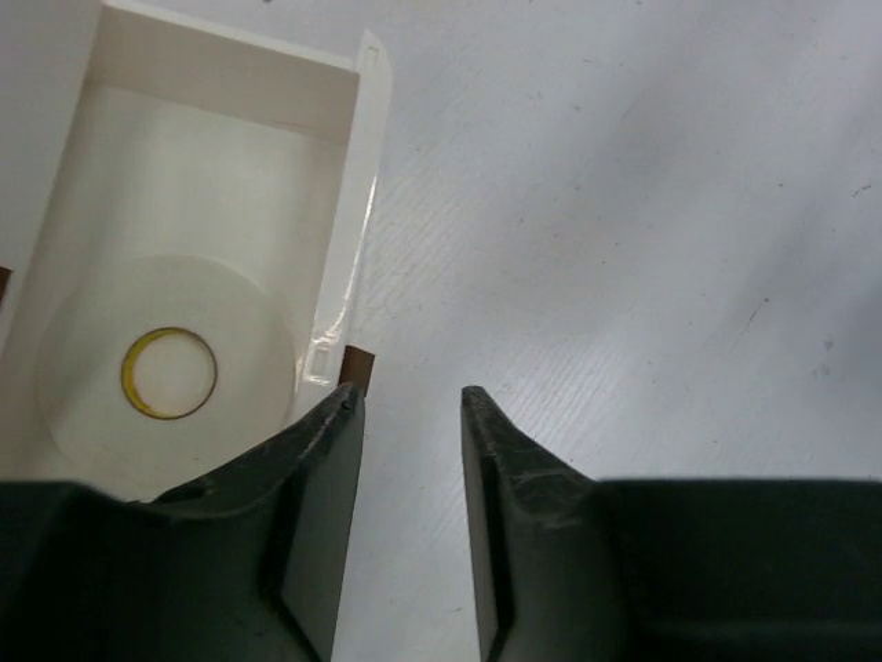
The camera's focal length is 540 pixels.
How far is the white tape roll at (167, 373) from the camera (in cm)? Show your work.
Real size ≈ 11.7 cm
Opposite edges: (48, 425), (276, 311)
Size in the image = √((276 − 48)² + (425 − 311)²) = 255 px
Depth = focal length × real size ÷ size in the image = 540 × 11.7 ÷ 255 = 24.8 cm
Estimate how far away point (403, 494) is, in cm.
27.6
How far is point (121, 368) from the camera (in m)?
0.259
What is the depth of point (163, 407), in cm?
26.1
